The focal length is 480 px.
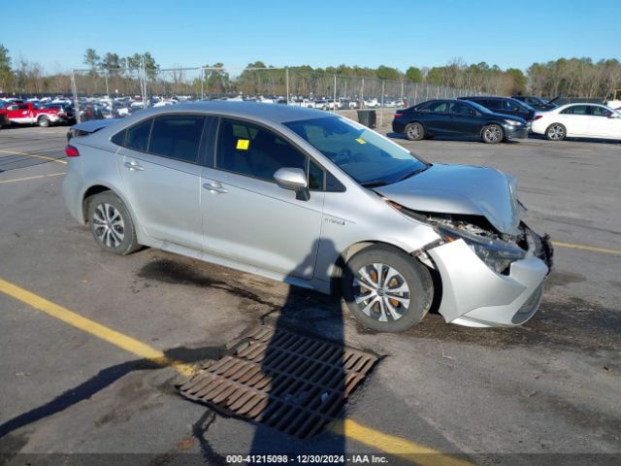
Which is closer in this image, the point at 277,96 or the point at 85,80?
the point at 277,96

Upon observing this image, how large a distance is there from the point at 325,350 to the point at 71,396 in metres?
1.74

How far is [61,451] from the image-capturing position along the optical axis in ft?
8.48

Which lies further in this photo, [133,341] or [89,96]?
[89,96]

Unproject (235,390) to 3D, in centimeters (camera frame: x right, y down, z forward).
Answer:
(-49, 103, 311)

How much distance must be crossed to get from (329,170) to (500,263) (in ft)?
4.96

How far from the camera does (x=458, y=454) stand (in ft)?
8.51

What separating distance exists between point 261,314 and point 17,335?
6.32 ft

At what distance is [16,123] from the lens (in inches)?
1091

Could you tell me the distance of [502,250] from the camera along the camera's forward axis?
3535mm

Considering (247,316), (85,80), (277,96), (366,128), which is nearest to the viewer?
(247,316)

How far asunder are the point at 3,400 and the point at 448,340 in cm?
312

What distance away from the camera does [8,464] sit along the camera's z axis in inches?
98.1

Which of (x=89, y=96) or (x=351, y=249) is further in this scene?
(x=89, y=96)

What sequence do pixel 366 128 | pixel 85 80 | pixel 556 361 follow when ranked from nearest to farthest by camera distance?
pixel 556 361, pixel 366 128, pixel 85 80

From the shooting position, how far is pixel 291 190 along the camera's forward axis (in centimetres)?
405

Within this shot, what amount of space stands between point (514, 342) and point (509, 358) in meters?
0.28

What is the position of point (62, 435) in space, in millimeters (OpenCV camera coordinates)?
(-1402, 1144, 2699)

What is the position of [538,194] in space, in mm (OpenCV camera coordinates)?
(4366, -735, 9156)

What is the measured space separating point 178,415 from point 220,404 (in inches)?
10.3

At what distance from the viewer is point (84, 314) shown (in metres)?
4.13

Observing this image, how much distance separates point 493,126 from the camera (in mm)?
18016

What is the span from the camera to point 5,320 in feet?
13.1
